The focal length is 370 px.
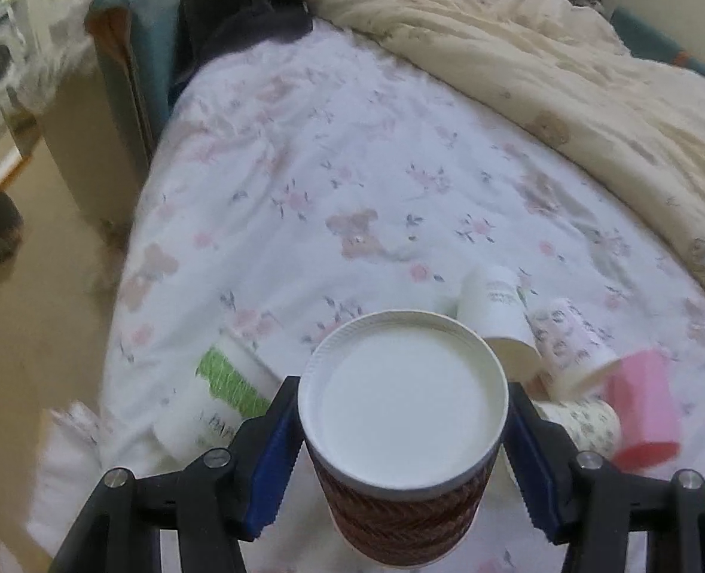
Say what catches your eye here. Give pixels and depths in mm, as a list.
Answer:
- floral bedsheet [339, 179]: 390 mm
- red ribbed paper cup [405, 498]: 80 mm
- cream quilt [609, 84]: 583 mm

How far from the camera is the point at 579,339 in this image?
235 mm

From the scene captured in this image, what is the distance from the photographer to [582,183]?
42.2cm

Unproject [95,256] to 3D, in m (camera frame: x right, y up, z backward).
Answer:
(-0.753, 0.088, -0.881)

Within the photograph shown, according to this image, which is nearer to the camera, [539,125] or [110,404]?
[110,404]

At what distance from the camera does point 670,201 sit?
0.345 metres

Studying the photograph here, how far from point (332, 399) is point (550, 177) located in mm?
459

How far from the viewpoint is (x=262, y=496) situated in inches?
2.89

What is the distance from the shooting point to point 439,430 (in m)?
0.087

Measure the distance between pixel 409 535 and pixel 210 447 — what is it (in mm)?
132

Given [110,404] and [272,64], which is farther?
[272,64]

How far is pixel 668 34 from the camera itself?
2.303ft

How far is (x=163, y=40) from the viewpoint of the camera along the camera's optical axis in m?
0.366

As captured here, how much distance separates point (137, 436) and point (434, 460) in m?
0.221

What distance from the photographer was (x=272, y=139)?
413 millimetres

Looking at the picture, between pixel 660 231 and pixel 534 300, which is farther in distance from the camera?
pixel 660 231

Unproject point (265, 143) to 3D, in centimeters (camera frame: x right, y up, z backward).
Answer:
(-10.7, 16.9, -40.9)

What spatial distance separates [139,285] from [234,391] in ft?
0.512
